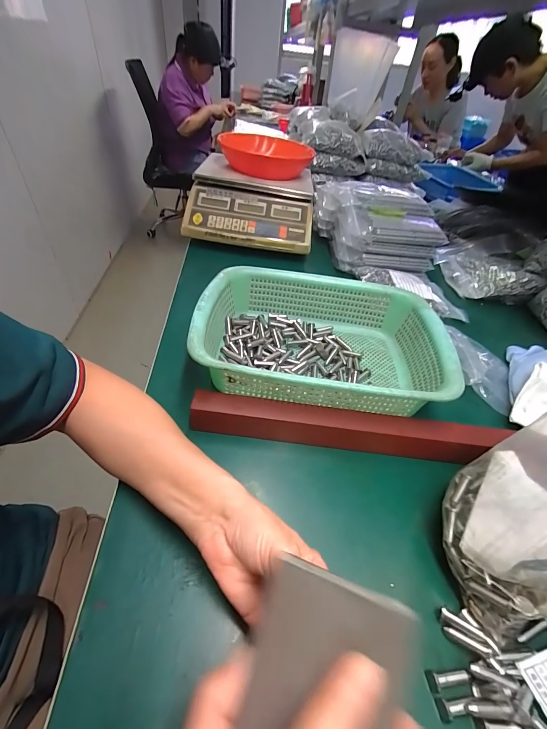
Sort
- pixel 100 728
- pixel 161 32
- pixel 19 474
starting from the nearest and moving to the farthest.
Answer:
pixel 100 728
pixel 19 474
pixel 161 32

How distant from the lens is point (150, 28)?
1.567m

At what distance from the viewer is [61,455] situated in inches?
17.74

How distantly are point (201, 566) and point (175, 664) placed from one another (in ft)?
0.189

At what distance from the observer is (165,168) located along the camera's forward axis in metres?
1.771

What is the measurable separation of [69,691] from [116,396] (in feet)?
0.656

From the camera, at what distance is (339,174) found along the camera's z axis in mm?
890

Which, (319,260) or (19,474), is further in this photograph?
(319,260)

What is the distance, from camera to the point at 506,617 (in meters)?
0.227

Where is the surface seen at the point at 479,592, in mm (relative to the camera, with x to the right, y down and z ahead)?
(157, 174, 242)

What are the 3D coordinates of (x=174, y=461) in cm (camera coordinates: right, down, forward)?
(-8.1, 7.9, 25.9)

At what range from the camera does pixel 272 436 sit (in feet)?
1.113

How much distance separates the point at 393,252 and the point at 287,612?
2.050ft

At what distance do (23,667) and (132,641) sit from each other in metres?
0.215

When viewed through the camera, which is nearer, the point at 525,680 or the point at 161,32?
the point at 525,680

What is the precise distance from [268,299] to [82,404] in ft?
0.939

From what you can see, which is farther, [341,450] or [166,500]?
[341,450]

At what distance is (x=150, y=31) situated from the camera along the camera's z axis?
61.30 inches

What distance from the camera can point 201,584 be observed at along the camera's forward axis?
0.242m

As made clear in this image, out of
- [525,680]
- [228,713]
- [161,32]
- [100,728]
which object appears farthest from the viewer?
[161,32]

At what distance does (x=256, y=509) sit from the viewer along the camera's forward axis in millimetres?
224

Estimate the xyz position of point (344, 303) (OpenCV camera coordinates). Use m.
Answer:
(0.107, -0.091, 0.474)

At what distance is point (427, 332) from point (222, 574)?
35.1 centimetres
